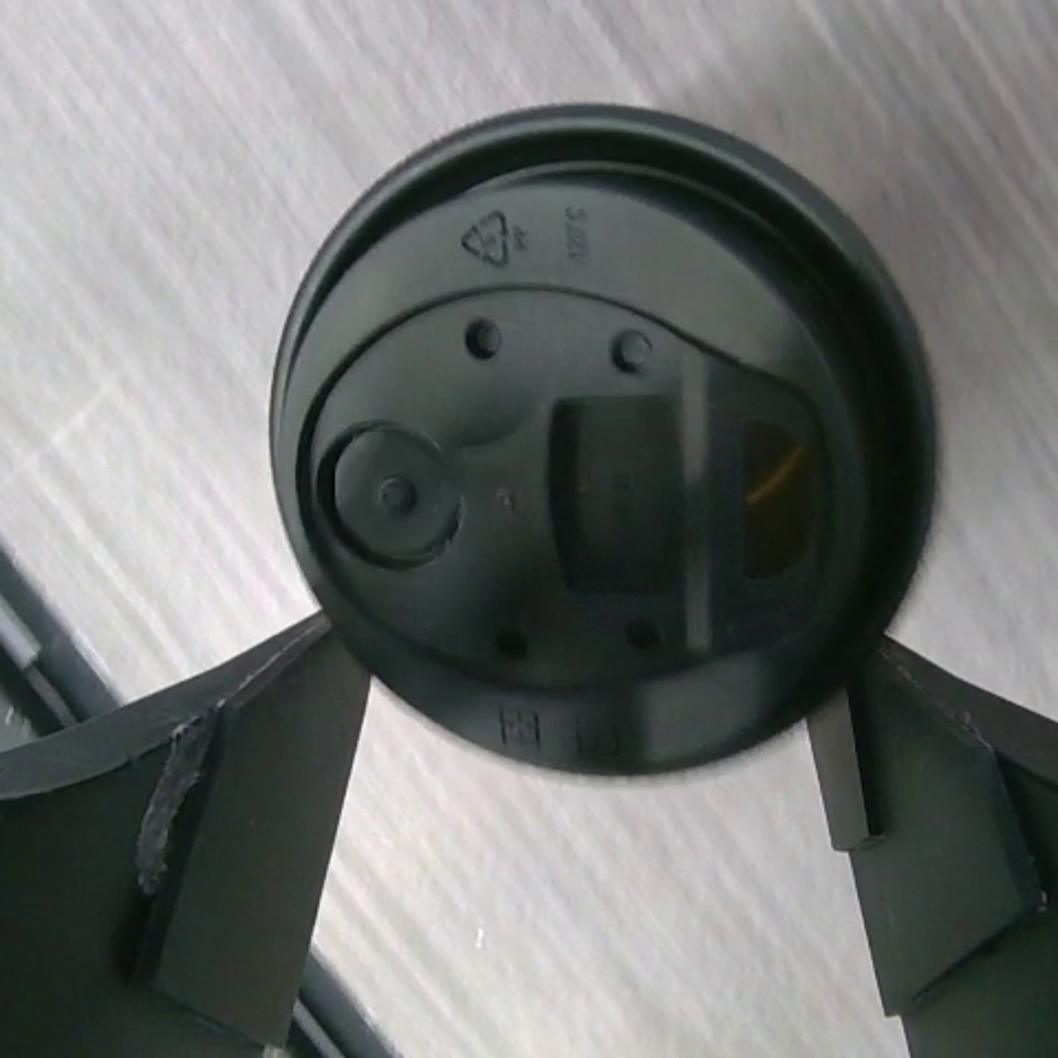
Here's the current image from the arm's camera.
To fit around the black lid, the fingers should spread 0.082 m.
